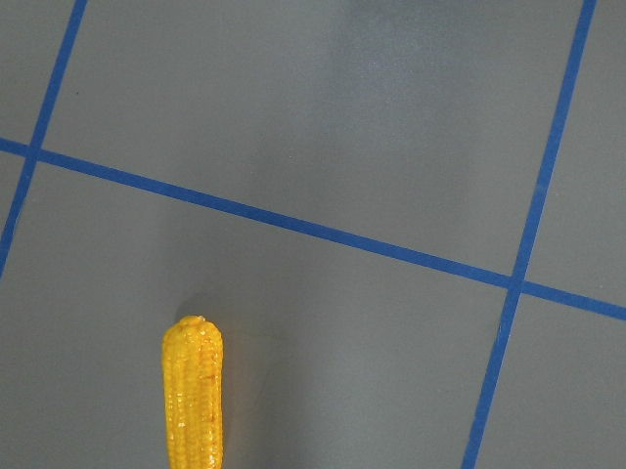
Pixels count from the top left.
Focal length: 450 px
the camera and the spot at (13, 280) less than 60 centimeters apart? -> yes
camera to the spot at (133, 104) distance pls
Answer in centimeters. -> roughly 36.5 centimeters
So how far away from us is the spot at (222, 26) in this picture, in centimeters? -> roughly 36.5 centimeters
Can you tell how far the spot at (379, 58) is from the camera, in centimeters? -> roughly 36.1 centimeters
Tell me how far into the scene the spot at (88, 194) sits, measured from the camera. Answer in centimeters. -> roughly 36.3 centimeters
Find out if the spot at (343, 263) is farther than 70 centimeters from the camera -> no
